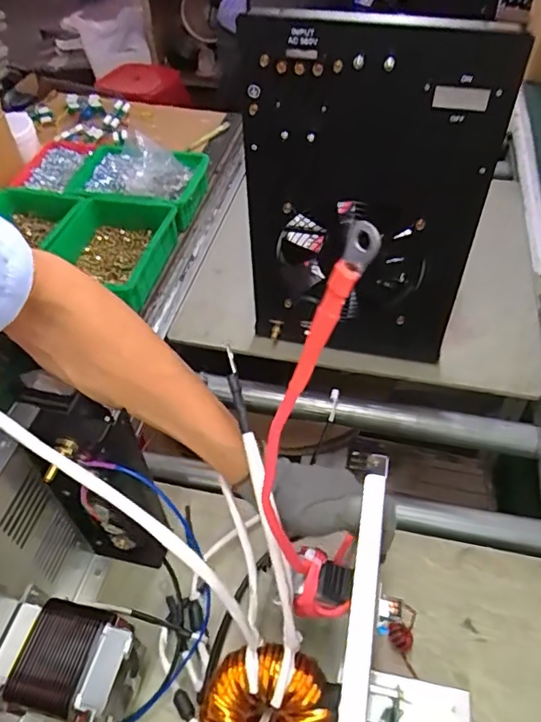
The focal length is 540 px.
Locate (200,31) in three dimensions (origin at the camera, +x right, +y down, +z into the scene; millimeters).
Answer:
(-272, -1287, 2083)

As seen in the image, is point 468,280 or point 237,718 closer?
point 237,718

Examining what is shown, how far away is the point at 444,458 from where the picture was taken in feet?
4.022

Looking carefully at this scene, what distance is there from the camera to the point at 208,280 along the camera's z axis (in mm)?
975

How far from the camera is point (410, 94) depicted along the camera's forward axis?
56.1 centimetres

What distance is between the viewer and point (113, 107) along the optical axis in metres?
1.268

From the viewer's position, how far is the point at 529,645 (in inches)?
23.40

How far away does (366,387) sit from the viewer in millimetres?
887

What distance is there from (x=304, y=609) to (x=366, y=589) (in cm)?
8.0

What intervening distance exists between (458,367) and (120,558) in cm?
54.8

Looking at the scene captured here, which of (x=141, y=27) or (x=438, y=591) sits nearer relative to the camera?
(x=438, y=591)

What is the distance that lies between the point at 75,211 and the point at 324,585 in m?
0.822

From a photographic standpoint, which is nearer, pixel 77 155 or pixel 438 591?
pixel 438 591

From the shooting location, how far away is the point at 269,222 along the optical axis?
71.0cm

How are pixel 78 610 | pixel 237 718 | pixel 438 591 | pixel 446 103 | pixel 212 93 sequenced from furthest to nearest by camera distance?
pixel 212 93 → pixel 438 591 → pixel 446 103 → pixel 78 610 → pixel 237 718

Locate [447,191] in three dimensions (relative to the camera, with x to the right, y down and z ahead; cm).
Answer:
(20.9, -20.0, 62.8)

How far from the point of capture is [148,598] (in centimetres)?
62.0

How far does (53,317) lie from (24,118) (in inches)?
37.05

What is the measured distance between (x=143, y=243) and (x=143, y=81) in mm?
1474

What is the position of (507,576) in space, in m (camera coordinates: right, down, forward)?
(0.277, 0.251, 0.640)

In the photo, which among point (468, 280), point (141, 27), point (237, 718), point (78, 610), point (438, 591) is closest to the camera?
point (237, 718)

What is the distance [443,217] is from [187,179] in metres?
0.556

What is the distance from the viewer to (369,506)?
422mm
